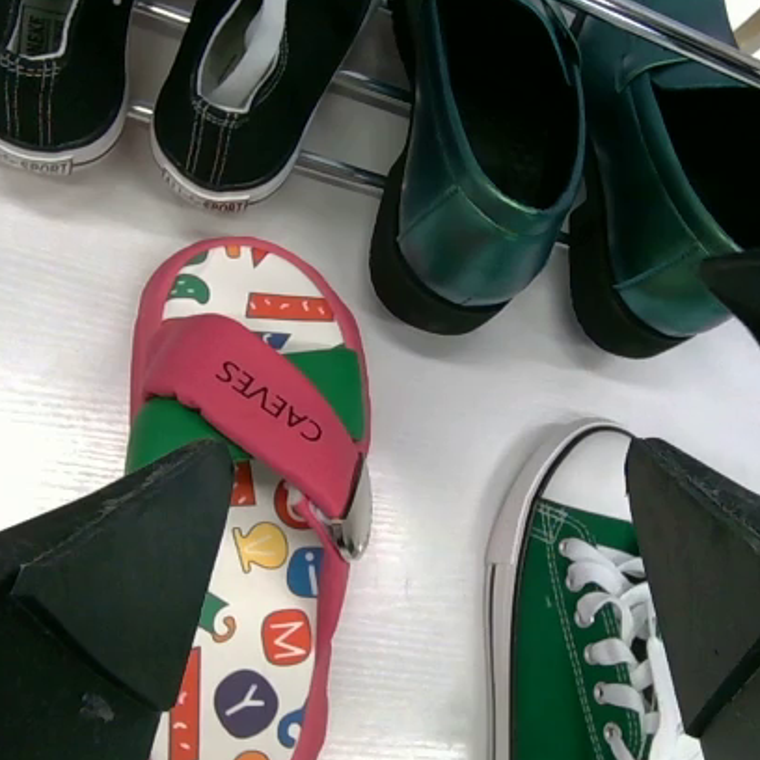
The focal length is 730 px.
left or right for the sneaker at [572, 664] -> right
What is the lateral distance, with direction, from the gripper tips to the flip-flop at [256, 533]? (Unit: mm) Digits only. Use signs: + is right. -> -81
how far do the fingers have to go forward to get to the flip-flop at [256, 533]
(Unit: mm) Digits only. -> 64
Moving forward 50 millimeters along where it's aimed, does the hand stay short of the sneaker at [572, 664]? -> no
